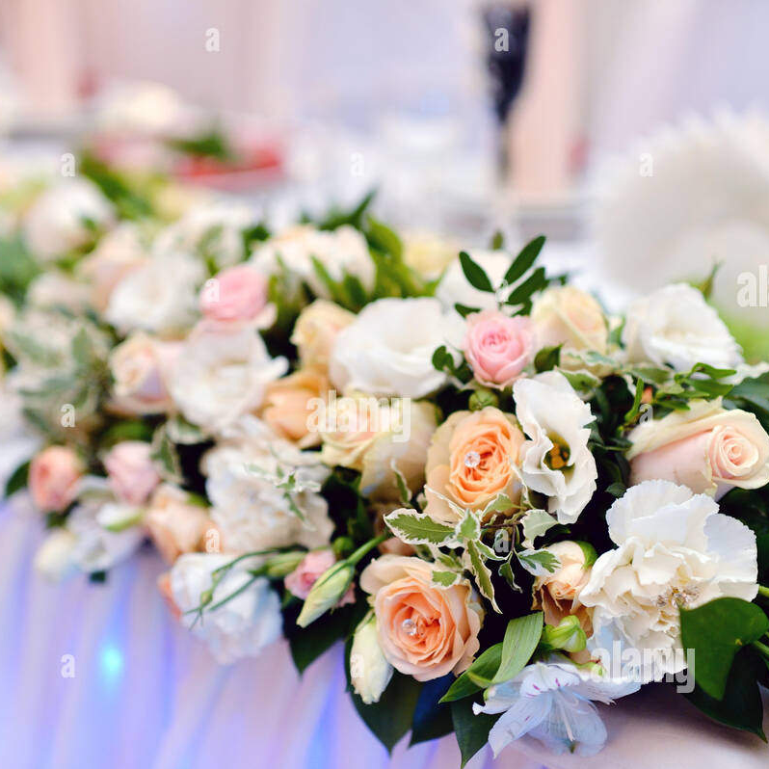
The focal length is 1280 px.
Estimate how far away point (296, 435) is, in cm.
61.5
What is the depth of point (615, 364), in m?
0.565
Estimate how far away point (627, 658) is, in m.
0.502
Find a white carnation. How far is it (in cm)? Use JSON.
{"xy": [667, 568], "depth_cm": 49.0}
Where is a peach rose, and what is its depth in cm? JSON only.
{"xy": [703, 450], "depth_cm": 51.2}
